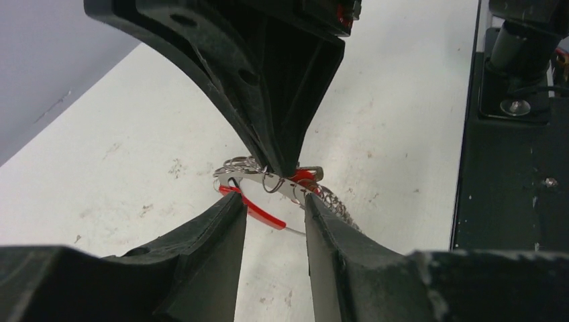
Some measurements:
camera distance point (40, 219) minus point (341, 231) - 0.32 meters
camera range gap point (131, 139) over point (381, 127) - 0.10 meters
point (306, 36)–point (33, 98) distance - 0.67 meters
point (306, 36) depth (from camera) - 0.13 meters
depth difference (point (33, 98) farther than point (121, 13)) - 0.47 meters
